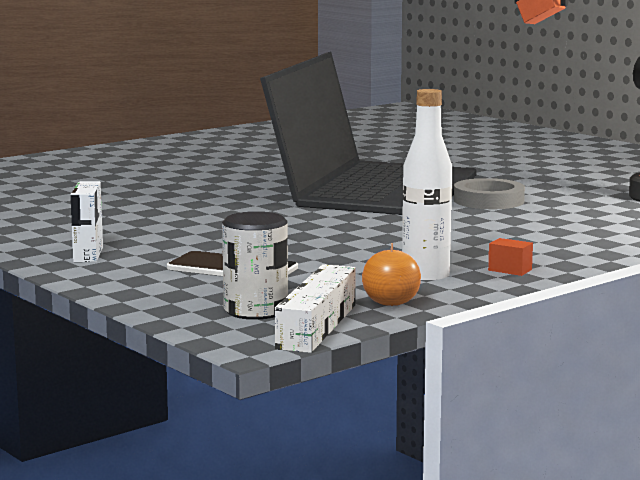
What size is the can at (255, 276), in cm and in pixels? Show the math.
Physical size: about 12.4 cm
Edges: (255, 211), (255, 319)
Size in the image = 319 - 211 = 108 px
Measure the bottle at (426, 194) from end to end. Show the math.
Physical size: about 23.4 cm
Edges: (425, 279), (429, 89)
Size in the image = sqrt((429 - 425)^2 + (279 - 89)^2) = 190 px
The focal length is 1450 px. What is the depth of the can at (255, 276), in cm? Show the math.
Distance = focal length * physical size / size in the image = 1450 * 12.4 / 108 = 166.5 cm
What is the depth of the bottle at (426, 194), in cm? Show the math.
Distance = focal length * physical size / size in the image = 1450 * 23.4 / 190 = 178.6 cm
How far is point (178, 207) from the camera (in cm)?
217.1
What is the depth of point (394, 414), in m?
3.552
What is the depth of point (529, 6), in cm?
194.3
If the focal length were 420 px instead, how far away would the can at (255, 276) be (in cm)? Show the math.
Distance = focal length * physical size / size in the image = 420 * 12.4 / 108 = 48.2 cm
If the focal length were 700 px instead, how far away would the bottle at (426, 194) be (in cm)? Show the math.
Distance = focal length * physical size / size in the image = 700 * 23.4 / 190 = 86.2 cm
